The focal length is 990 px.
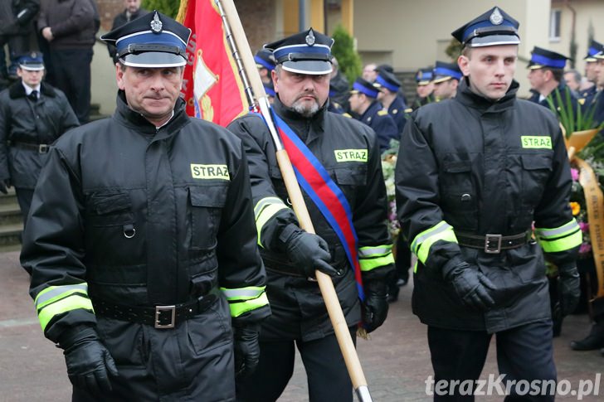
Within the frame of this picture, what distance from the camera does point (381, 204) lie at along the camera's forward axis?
17.7ft

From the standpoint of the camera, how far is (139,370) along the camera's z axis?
155 inches

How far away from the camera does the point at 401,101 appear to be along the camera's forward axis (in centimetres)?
1369

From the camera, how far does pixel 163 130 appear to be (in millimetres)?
4043

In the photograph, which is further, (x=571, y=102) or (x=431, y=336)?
(x=571, y=102)

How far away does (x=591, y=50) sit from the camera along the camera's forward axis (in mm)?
12406

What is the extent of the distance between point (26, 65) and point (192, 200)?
7594mm

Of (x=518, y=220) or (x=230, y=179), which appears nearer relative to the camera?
(x=230, y=179)

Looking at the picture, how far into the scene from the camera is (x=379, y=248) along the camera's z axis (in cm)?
537

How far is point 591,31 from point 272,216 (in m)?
38.6

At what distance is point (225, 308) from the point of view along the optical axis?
422cm

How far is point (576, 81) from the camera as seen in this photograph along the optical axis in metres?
18.2

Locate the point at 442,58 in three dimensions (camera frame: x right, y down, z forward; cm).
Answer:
(399, -404, 2819)

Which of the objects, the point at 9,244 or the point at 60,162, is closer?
the point at 60,162

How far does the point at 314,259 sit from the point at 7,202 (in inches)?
363

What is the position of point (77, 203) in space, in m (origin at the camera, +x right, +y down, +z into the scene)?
(-0.88, 0.01, 3.92)

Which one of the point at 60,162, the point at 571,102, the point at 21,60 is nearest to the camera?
the point at 60,162

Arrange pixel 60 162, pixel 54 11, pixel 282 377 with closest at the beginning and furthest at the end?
1. pixel 60 162
2. pixel 282 377
3. pixel 54 11

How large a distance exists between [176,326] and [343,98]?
1154cm

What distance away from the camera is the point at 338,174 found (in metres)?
5.19

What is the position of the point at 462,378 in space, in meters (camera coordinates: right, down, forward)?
(0.86, 0.95, 5.33)

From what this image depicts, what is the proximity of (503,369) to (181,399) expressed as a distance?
2.05 m

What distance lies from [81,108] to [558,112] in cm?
752
